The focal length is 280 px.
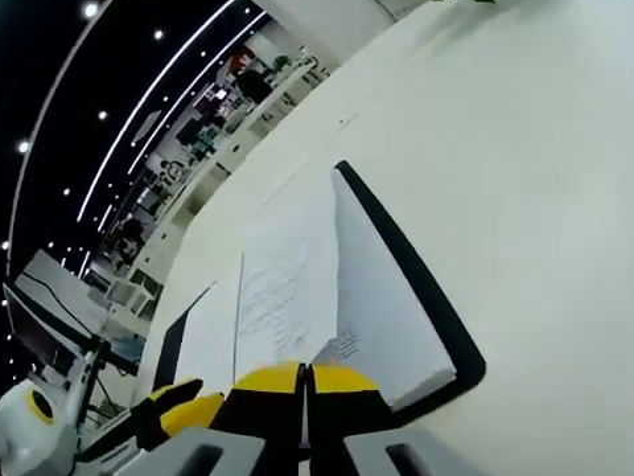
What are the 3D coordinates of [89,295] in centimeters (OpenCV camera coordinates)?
(-318.6, 80.0, 289.7)

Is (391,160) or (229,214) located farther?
(229,214)

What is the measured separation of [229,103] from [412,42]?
15.323 ft

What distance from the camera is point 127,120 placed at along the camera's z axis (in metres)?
3.96

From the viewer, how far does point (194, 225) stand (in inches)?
39.09

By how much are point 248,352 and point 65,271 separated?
5.33 m

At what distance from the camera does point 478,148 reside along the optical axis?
20.2 centimetres

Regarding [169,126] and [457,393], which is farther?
[169,126]

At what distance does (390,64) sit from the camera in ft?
1.71

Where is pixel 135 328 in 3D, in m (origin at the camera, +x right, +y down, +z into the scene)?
(-2.301, 1.155, 2.877)

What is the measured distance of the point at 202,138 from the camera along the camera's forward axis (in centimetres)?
507.3

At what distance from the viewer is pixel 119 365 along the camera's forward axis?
54.4 cm

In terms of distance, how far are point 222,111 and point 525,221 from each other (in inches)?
195.07

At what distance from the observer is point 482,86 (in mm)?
241

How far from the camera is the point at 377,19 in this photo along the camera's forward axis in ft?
6.88

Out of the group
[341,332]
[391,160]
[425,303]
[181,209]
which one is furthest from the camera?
[181,209]

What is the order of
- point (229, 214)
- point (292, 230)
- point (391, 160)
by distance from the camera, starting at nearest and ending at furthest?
1. point (391, 160)
2. point (292, 230)
3. point (229, 214)

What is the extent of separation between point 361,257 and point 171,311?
20.99 inches

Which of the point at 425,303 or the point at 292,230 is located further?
the point at 292,230

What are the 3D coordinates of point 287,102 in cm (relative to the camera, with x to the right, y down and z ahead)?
(-47.8, -231.5, 435.4)

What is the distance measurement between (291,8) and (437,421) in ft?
9.32

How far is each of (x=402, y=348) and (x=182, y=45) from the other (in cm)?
539.2

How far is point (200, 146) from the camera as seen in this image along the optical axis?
5137 mm
